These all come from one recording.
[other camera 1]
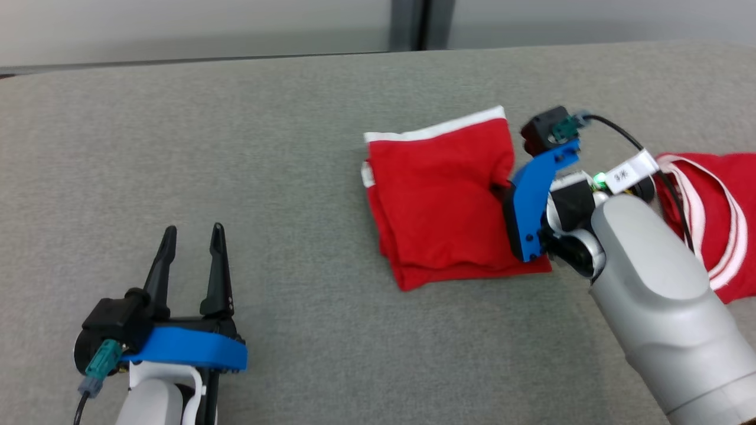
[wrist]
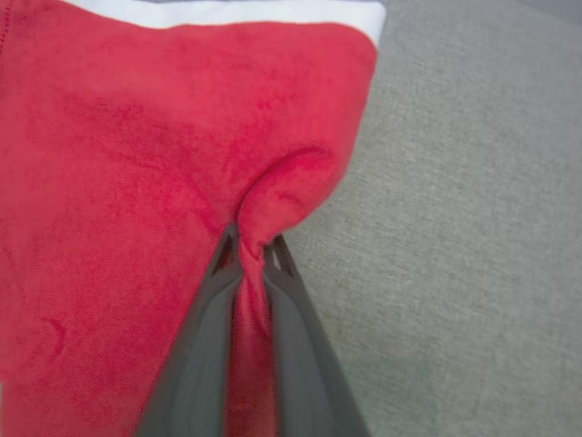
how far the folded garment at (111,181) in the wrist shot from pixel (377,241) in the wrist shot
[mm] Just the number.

128

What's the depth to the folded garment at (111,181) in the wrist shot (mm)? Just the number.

130

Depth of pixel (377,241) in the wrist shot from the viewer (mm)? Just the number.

142

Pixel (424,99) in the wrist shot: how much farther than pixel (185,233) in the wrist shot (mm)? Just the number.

40

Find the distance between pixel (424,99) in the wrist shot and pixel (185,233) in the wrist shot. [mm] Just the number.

142

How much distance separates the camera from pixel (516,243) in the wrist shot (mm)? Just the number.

151

